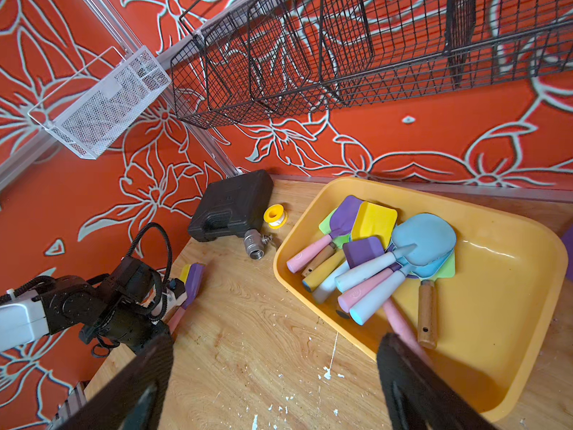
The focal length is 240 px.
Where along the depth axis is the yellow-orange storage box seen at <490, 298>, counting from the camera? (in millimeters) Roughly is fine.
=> 351mm
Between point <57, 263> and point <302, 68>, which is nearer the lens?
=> point <302, 68>
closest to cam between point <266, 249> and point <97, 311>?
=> point <97, 311>
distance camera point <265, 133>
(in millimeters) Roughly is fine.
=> 672mm
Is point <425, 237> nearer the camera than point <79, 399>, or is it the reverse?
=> point <425, 237>
